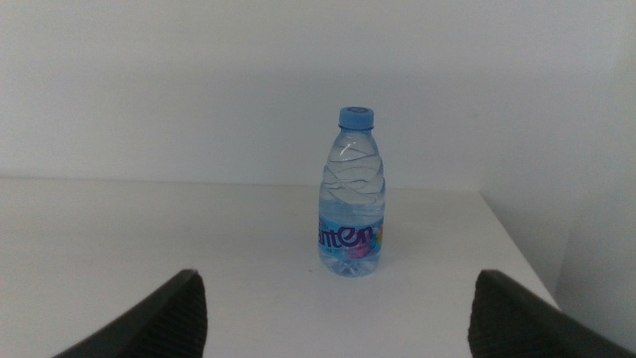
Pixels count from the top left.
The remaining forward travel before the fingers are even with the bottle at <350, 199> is 30 centimeters.
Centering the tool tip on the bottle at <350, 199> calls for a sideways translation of 2 centimeters right.
